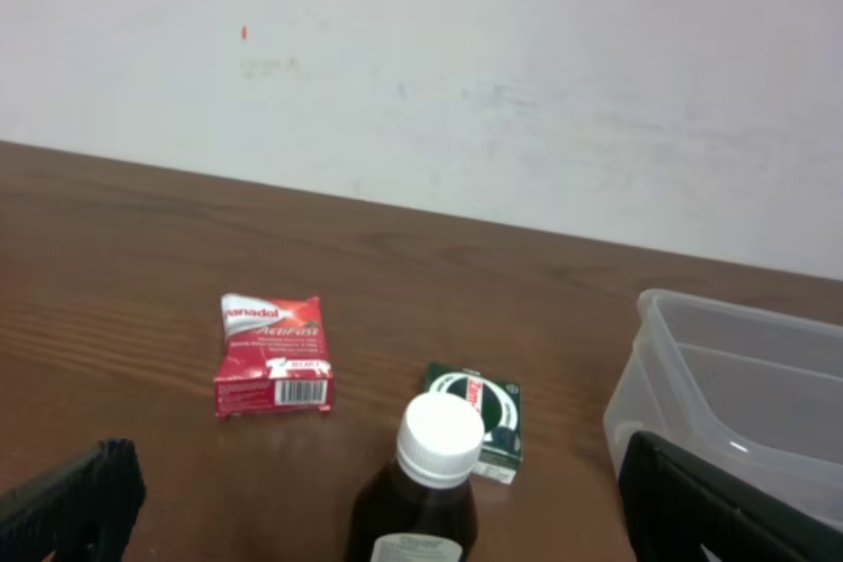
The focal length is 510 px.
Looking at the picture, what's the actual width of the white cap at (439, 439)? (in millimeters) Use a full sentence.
For the white cap at (439, 439), the width is 28 mm.
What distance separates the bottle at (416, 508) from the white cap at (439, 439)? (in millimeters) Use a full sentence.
The distance separating the bottle at (416, 508) and the white cap at (439, 439) is roughly 31 mm.
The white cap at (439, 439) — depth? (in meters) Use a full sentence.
The depth of the white cap at (439, 439) is 0.175 m.
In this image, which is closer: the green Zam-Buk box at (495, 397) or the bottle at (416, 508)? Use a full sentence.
Between the green Zam-Buk box at (495, 397) and the bottle at (416, 508), the one more in the foreground is the bottle.
